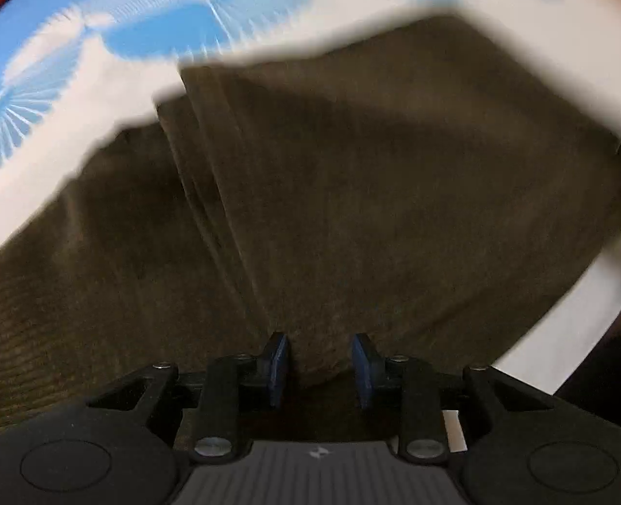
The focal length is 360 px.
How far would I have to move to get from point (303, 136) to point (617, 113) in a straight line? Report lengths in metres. About 0.390 m
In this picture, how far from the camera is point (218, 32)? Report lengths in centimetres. About 30.9 cm
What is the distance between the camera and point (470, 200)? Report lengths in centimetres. About 20.0 cm
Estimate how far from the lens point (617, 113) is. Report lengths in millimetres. About 287 mm
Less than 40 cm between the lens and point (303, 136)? Yes
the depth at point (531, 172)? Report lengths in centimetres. About 21.4 cm
